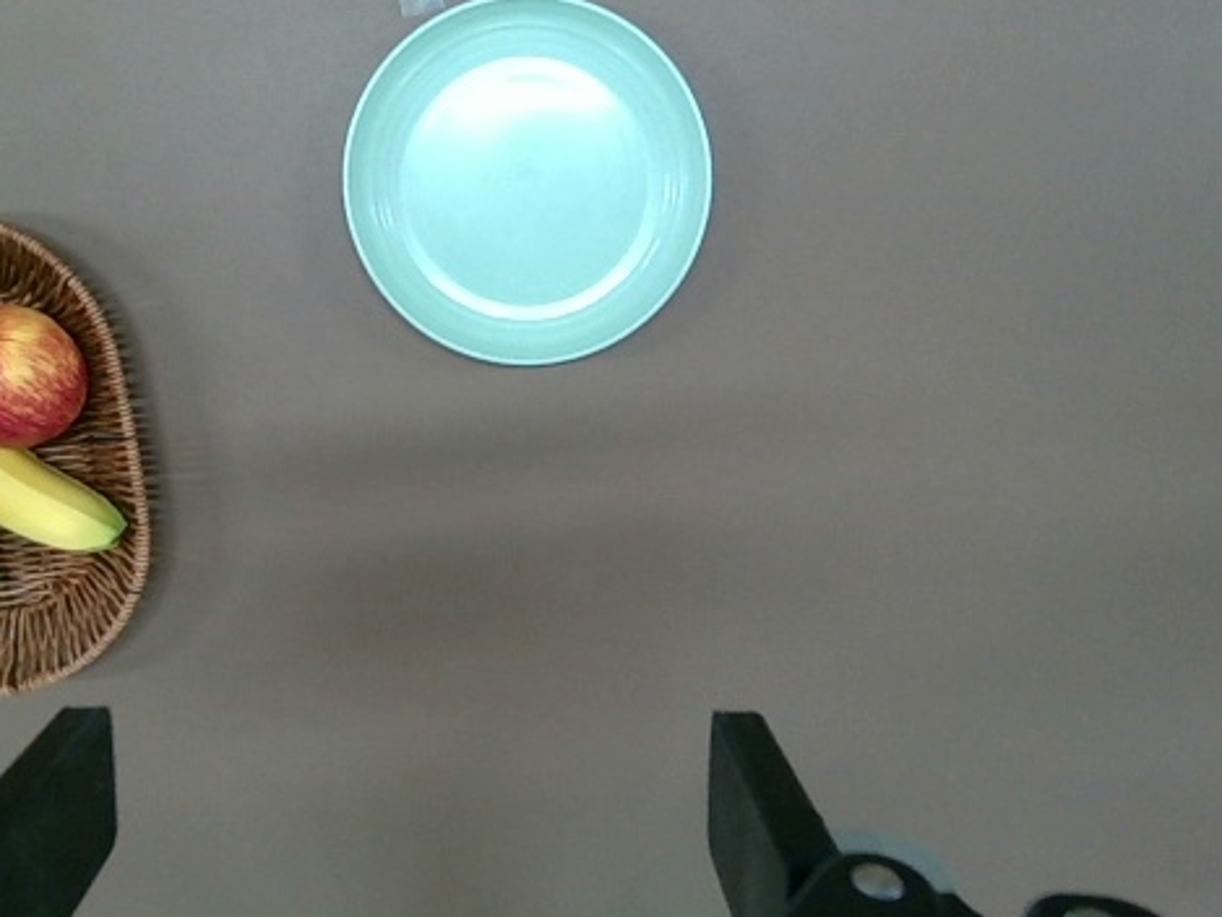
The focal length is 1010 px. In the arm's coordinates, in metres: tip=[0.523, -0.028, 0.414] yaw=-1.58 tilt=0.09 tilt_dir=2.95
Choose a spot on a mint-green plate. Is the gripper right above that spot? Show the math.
Mint-green plate: pixel (527, 155)
Going straight down, the gripper lands at: (473, 331)
Gap right in the picture ≈ 0.032 m
Gap up in the picture ≈ 0.095 m
Picture right, in the arm's axes = (cos(yaw), sin(yaw)) = (cos(-1.58), sin(-1.58)) = (-0.009, -1.000)
Picture up, in the arm's axes = (-sin(yaw), cos(yaw)) = (1.000, -0.009)
Move = gap right · picture right + gap up · picture up = 0.032 · (-0.009, -1.000) + 0.095 · (1.000, -0.009) = (0.095, -0.033) m
Target = tip + move = (0.523, -0.028) + (0.095, -0.033) = (0.618, -0.061) m
Length of the move = √(0.095² + (-0.033)²) = 0.101 m
Lined up (within 0.02 m)? 0.101 ≥ 0.02, so no
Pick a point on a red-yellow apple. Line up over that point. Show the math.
Red-yellow apple: pixel (6, 376)
Going straight down, the gripper lands at: (473, 331)
Gap right in the picture ≈ -0.242 m
Gap up in the picture ≈ -0.011 m
Picture right, in the arm's axes = (cos(yaw), sin(yaw)) = (cos(-1.58), sin(-1.58)) = (-0.009, -1.000)
Picture up, in the arm's axes = (-sin(yaw), cos(yaw)) = (1.000, -0.009)
Move = gap right · picture right + gap up · picture up = -0.242 · (-0.009, -1.000) + (-0.011) · (1.000, -0.009) = (-0.009, 0.242) m
Target = tip + move = (0.523, -0.028) + (-0.009, 0.242) = (0.514, 0.214) m
Length of the move = √((-0.009)² + 0.242²) = 0.242 m
Already lined up (within 0.02 m)? 0.242 ≥ 0.02, so no
